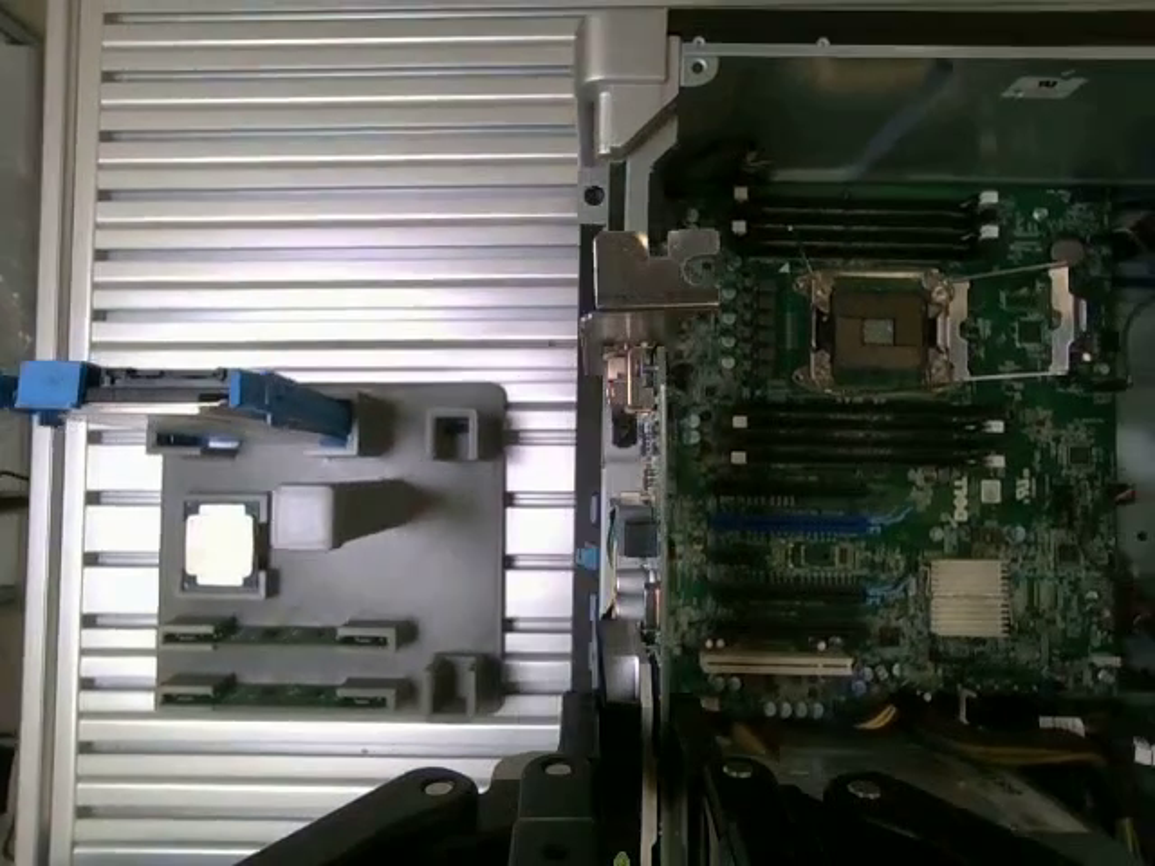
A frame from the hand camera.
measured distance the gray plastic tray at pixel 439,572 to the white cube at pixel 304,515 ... 5.8 inches.
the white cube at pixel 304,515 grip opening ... 1.1 inches.
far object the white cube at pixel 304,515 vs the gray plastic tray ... The gray plastic tray.
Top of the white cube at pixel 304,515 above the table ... 5.7 inches.
